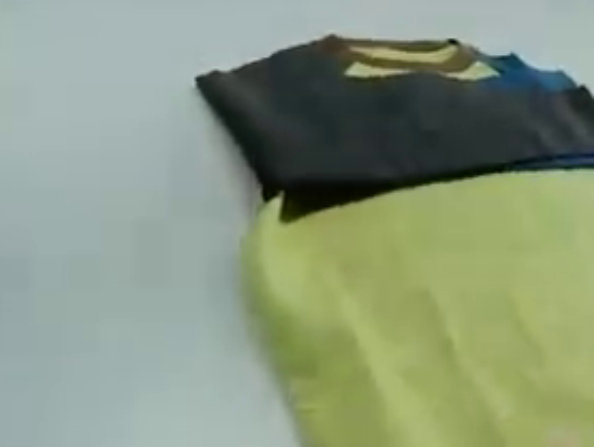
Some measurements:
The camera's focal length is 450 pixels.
Checking: how far is the surface at <268, 377> from the surface at <45, 437>? 0.097 m.
Checking: how far is the surface at <129, 424> from the surface at <161, 428>? 0.014 m.
Checking: how far is the surface at <199, 424> from the surface at <92, 422>? 0.045 m.
The surface at <161, 428> closer than 0.3 m to the lens? Return a boolean. True
